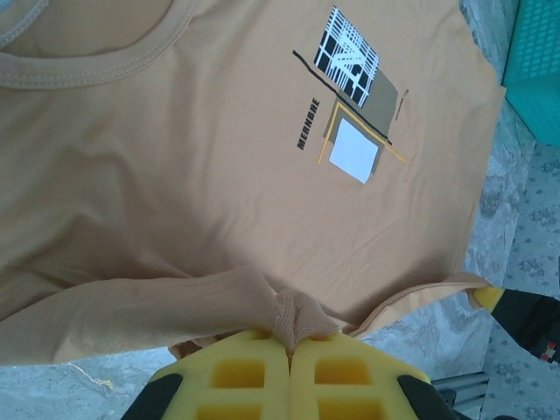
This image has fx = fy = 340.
Question: Checking: how far is point <44, 142> from my camera right now? (in millimetres) Number only.
Answer: 166

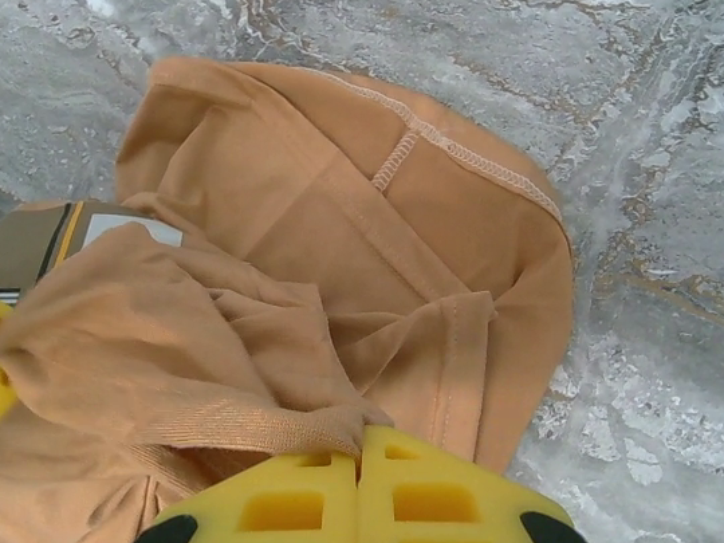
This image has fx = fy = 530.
Question: Checking: how far is point <63, 330> from my camera right now? (in millimetres) Number only.
Answer: 144

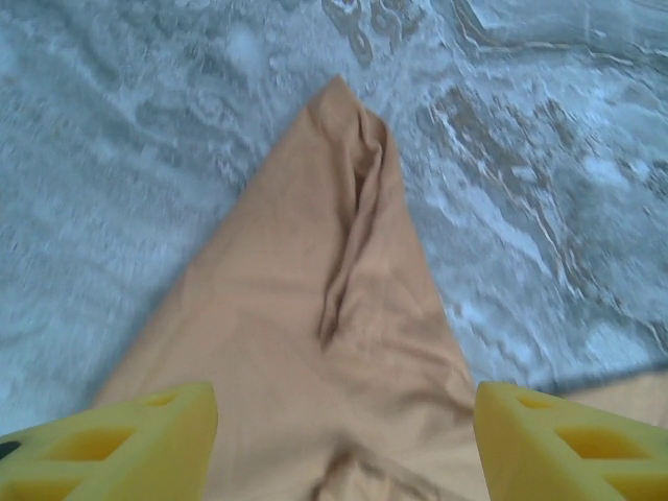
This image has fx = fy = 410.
Question: Checking: how far is point <149, 92> from my camera right now? (in millimetres) Number only.
Answer: 165

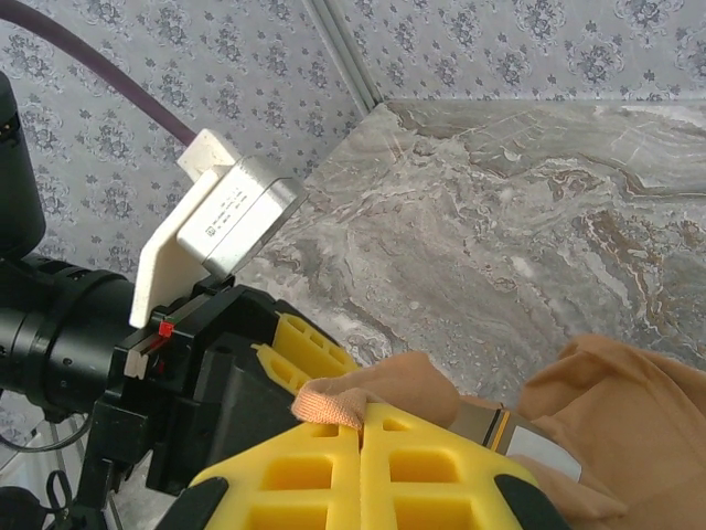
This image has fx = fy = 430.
Question: Checking: how far is point <450, 25> from my camera right now? (in millimetres) Number only.
Answer: 613

